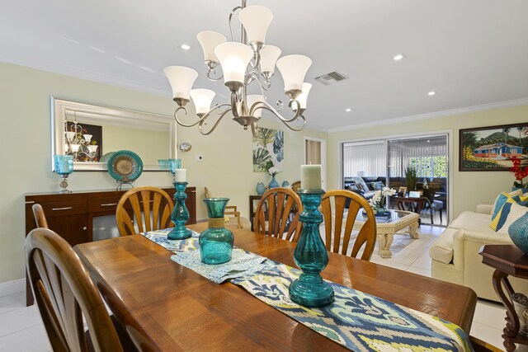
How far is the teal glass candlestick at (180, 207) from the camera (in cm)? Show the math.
Opposite edges: (179, 181), (179, 240)
Physical size ≈ 37.6 cm
Size in pixels = 240 - 181 = 59 px
Focal length ≈ 240 px
Distance from the camera = focal length × physical size / size in pixels = 240 × 37.6 / 59 = 152.9 cm
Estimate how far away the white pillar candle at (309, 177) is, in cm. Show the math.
Opposite edges: (311, 164), (311, 190)
Physical size ≈ 8.6 cm
Size in pixels = 190 - 164 = 26 px
Distance from the camera = focal length × physical size / size in pixels = 240 × 8.6 / 26 = 79.4 cm
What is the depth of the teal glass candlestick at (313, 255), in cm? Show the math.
Opposite edges: (302, 190), (315, 307)
Physical size ≈ 39.0 cm
Size in pixels = √((315 - 302)² + (307 - 190)²) = 118 px
Distance from the camera = focal length × physical size / size in pixels = 240 × 39.0 / 118 = 79.3 cm
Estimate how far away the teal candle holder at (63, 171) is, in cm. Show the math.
Opposite edges: (63, 154), (63, 193)
Physical size ≈ 39.5 cm
Size in pixels = 193 - 154 = 39 px
Distance from the camera = focal length × physical size / size in pixels = 240 × 39.5 / 39 = 243.1 cm
